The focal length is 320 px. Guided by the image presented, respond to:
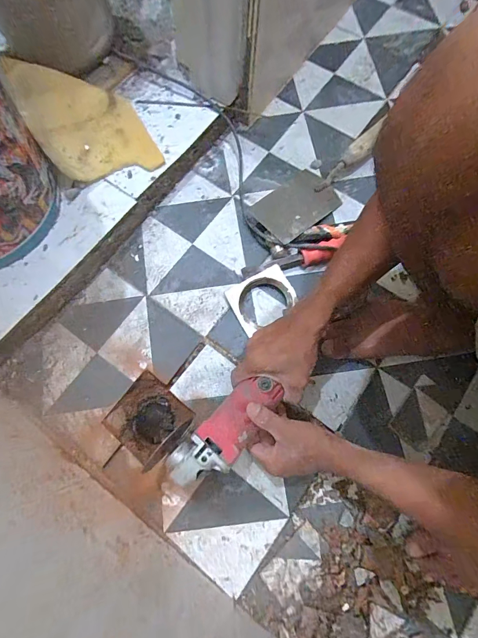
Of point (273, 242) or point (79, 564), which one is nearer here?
point (79, 564)

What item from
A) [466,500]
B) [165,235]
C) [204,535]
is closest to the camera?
[466,500]

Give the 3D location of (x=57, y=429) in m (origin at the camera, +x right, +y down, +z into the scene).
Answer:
(-0.280, 0.170, 0.477)

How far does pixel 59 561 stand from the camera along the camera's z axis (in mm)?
259

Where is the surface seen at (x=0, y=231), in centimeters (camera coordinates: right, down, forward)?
(-33.6, -12.2, 43.4)

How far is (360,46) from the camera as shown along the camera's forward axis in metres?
0.744

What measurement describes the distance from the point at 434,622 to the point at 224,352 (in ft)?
1.450

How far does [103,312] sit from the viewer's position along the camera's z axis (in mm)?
537

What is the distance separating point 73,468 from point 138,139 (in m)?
0.529

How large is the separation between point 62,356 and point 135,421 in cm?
16.3

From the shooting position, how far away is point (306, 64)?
2.302ft

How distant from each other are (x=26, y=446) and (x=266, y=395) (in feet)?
1.036

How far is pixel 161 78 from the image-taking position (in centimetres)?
62.3

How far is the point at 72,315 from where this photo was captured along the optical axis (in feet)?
1.743

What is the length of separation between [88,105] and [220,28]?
0.306 metres

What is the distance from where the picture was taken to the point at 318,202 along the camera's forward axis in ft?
2.004

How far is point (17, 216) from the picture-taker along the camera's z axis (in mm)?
439

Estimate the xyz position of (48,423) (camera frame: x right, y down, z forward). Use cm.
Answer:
(-29.5, 16.1, 47.7)

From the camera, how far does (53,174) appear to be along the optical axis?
0.505 metres

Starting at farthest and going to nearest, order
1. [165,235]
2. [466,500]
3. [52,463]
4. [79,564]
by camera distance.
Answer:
[165,235] > [52,463] > [466,500] > [79,564]

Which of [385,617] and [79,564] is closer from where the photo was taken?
[79,564]

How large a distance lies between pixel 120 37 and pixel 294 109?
371mm

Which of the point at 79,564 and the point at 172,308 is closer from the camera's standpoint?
the point at 79,564
